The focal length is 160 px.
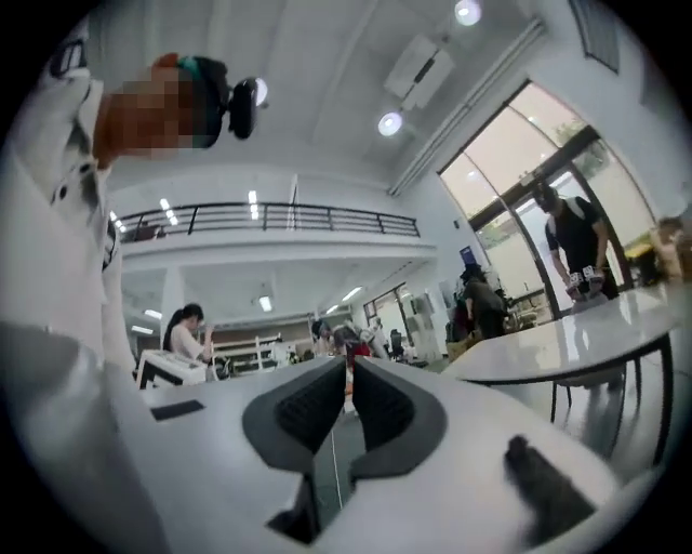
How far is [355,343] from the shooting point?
192.9 cm

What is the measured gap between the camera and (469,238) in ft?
10.728

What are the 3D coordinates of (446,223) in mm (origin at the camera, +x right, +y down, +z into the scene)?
(2540, -1392, 3791)

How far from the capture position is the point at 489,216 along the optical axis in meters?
2.933

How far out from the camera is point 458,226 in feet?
11.361

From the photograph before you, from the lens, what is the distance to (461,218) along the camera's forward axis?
340.7cm

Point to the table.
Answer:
(584, 337)

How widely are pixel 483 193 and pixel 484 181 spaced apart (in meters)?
0.304

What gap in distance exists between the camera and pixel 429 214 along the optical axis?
166.00 inches

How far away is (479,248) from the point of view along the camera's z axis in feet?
10.103

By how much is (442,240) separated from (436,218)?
2.223 ft

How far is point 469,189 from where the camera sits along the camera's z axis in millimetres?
3279

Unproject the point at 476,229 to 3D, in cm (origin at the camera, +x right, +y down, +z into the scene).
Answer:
(306.8, -112.6, 326.8)
